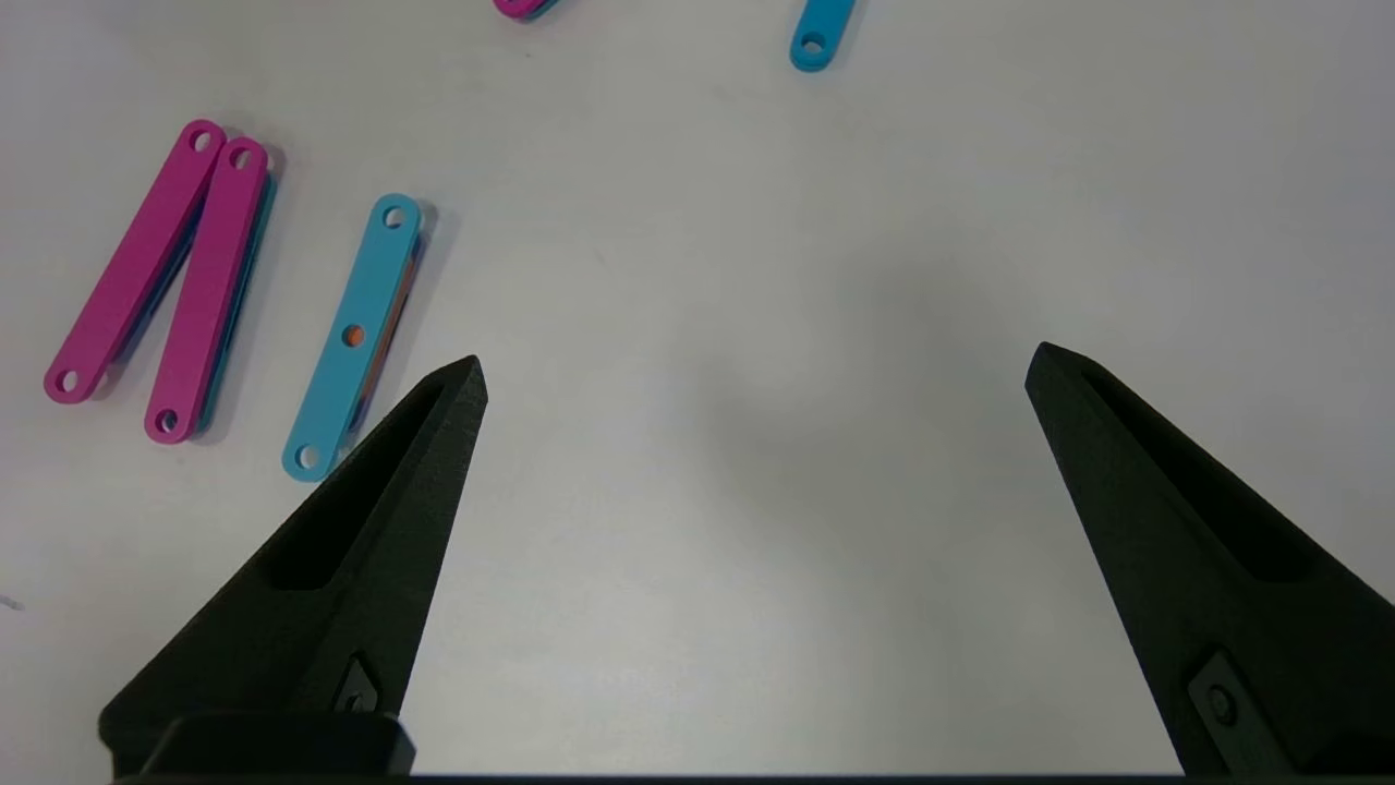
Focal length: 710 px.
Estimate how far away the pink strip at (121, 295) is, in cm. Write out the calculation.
Actual size ≈ 12.8 cm
Edges: (61, 403), (216, 126)
Size in the image = √((216 - 61)² + (403 - 126)²) = 317 px
Distance from the camera = focal length × actual size / size in the image = 710 × 12.8 / 317 = 28.7 cm
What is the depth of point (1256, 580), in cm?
7.6
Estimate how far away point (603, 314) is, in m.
0.282
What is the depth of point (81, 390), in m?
0.282
